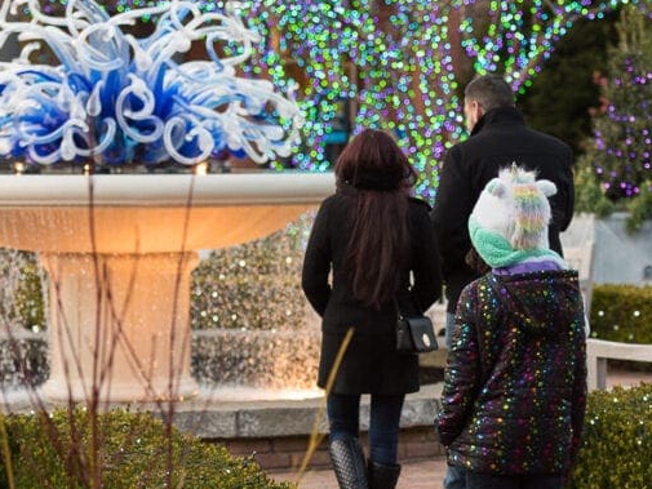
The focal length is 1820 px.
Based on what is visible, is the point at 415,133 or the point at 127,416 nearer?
the point at 127,416

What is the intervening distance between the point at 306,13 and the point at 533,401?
48.2 ft

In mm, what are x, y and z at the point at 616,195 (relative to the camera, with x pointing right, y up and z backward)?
(2965, 500, -18605)

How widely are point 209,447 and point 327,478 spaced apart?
2.17m

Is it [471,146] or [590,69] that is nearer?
[471,146]

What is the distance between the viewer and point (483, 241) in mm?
4903

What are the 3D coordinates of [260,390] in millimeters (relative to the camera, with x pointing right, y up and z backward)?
(-346, -768, -9574)

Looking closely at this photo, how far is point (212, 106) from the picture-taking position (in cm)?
923

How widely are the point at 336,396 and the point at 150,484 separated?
1.04 m

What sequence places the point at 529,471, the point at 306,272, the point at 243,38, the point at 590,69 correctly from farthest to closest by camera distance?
the point at 590,69 → the point at 243,38 → the point at 306,272 → the point at 529,471

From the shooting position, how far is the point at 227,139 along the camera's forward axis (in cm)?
910

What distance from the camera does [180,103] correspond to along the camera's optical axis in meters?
9.08

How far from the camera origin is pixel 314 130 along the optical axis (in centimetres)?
1963

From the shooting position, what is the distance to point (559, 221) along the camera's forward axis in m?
6.51

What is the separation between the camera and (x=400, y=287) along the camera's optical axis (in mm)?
6198

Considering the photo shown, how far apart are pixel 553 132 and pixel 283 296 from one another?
15.2 metres

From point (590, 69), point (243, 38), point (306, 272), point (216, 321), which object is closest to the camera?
point (306, 272)

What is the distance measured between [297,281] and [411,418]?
6.91 feet

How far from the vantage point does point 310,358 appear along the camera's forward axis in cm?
990

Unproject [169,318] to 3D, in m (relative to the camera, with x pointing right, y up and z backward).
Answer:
(-0.78, -0.37, -9.06)

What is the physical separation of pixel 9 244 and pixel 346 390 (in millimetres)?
2956

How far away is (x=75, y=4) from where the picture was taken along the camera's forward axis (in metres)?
9.34

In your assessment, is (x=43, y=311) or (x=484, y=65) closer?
(x=43, y=311)
